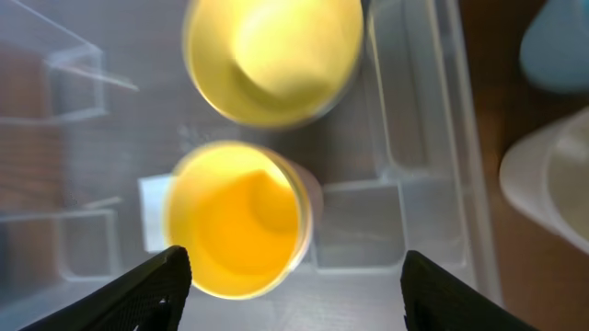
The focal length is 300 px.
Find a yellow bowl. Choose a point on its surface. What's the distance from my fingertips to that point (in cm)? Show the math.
Where the fingertips would meet: pixel (291, 273), depth ~ 9.5 cm
Yellow bowl: pixel (242, 211), depth ~ 21.3 cm
Ahead = object depth - fingertip depth = 21.3 - 9.5 = 11.8 cm
Right of the fingertips ~ -3.5 cm
Down from the fingertips ~ -0.1 cm
Straight-line distance = sqrt(ahead**2 + right**2 + down**2) = sqrt(11.8**2 + (-3.5)**2 + (-0.1)**2) = 12.3 cm
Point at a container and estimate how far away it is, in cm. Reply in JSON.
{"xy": [389, 154], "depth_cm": 23.4}
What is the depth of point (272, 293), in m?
0.258
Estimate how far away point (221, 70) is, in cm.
22.6
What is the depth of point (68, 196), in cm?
32.0
